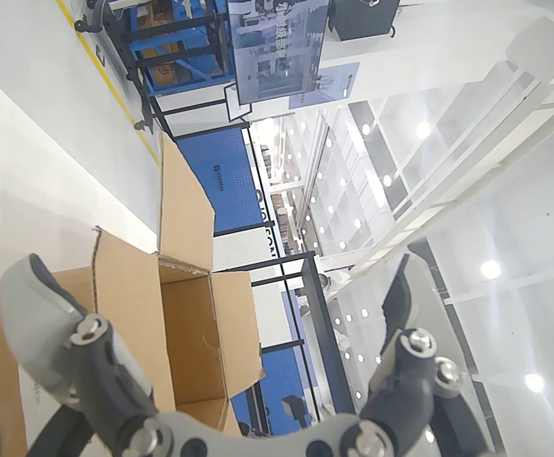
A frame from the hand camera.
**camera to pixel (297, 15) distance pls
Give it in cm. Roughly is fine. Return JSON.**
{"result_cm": 235}

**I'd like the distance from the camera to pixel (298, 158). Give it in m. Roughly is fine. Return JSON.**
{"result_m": 7.15}

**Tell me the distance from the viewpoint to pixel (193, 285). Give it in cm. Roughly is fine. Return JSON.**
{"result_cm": 50}

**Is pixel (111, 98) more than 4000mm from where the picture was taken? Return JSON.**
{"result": false}

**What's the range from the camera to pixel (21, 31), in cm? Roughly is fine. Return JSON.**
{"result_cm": 123}

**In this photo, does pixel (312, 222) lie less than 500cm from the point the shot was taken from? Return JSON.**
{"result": false}

